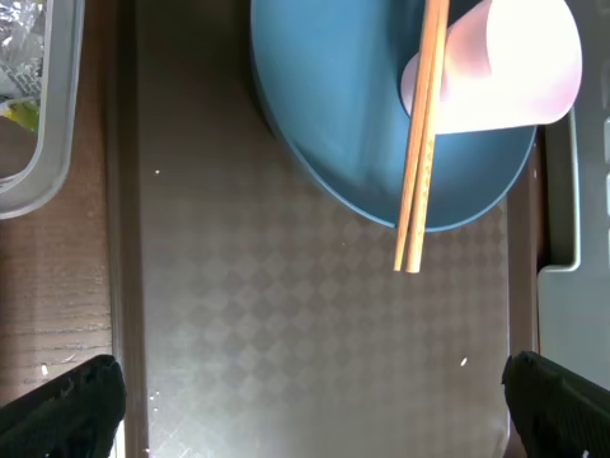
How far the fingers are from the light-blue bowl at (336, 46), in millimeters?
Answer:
222
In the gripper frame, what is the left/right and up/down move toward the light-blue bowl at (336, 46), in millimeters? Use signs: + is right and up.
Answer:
16, 62
